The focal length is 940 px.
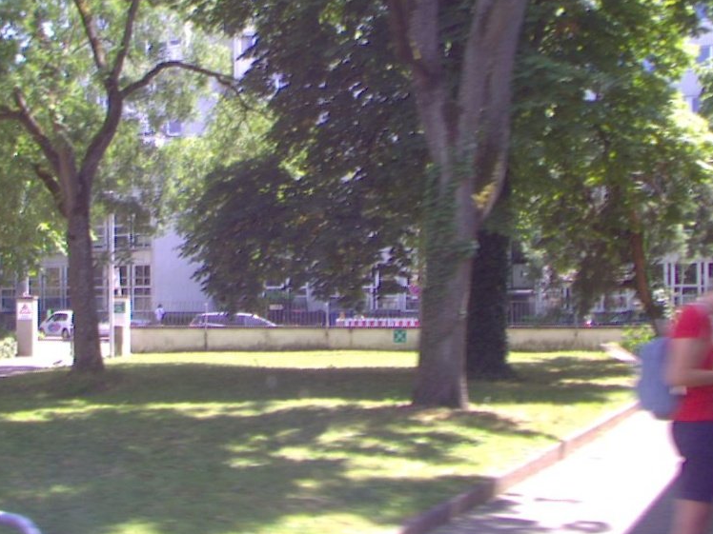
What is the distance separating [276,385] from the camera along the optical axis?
51.4 feet

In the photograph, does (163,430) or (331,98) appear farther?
(331,98)

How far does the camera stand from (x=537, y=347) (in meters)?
29.8

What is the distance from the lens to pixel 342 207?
17.6 metres

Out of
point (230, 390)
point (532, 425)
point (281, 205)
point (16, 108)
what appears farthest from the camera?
point (281, 205)

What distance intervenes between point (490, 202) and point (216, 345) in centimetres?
1865

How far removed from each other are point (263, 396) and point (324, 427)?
13.9 feet

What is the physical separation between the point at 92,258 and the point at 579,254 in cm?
1331

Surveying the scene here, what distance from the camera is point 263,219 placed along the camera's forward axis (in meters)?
19.4

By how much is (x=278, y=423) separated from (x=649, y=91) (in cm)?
1211

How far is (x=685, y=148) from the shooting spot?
2002 centimetres

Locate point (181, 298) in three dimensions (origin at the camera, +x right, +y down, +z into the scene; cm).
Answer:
(-1122, 194, 5873)

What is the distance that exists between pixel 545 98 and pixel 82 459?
945 centimetres

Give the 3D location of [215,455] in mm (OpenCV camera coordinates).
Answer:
(-1281, 1642, 8340)

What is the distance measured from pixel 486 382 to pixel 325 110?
5.88m

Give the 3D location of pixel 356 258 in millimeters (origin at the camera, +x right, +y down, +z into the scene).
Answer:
(-28, -179, 21781)

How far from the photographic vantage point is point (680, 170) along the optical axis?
22664 millimetres

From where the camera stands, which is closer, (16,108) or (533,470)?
(533,470)

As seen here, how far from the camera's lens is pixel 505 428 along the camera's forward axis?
10257 mm

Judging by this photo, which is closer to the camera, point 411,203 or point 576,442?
point 576,442

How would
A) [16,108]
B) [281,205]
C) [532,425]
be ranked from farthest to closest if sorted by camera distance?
[281,205] > [16,108] > [532,425]

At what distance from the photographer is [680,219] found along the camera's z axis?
2155cm

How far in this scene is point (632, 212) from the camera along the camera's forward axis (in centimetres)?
2377
